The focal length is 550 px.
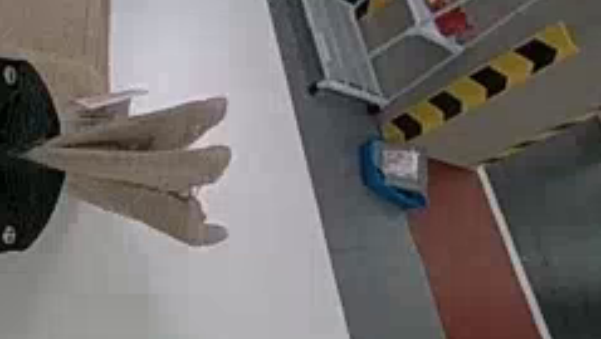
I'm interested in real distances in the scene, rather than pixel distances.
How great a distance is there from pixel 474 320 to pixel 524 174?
5.084ft

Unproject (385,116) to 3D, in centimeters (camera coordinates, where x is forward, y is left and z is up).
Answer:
(241.0, -36.2, 23.1)

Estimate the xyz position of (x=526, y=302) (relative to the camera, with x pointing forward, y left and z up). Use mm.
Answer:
(2788, -1088, -645)

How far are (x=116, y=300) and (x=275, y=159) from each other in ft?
0.683

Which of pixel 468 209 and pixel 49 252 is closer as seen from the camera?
pixel 49 252

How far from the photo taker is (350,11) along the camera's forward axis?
256.9 cm

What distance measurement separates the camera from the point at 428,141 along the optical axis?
8.224 feet

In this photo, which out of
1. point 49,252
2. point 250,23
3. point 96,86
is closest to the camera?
point 49,252

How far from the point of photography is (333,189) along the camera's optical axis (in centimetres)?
200.3

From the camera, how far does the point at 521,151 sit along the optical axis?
375.6cm

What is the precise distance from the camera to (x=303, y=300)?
1.444 feet

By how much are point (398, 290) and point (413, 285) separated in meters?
0.103

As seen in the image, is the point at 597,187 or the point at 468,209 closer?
the point at 468,209

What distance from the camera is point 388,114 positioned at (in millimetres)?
2404

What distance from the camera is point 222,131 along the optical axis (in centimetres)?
45.9

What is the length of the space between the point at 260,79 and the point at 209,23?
7.1 centimetres

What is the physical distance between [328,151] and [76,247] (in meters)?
1.777

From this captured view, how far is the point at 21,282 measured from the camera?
0.289 m

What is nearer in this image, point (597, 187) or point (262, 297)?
point (262, 297)

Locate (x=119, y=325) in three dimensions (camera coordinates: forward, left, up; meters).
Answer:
(0.321, 0.109, -0.094)

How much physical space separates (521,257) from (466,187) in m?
0.493

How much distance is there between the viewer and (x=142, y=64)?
1.396 feet

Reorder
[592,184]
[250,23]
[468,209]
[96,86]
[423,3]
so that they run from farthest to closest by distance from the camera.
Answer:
[592,184] → [468,209] → [423,3] → [250,23] → [96,86]
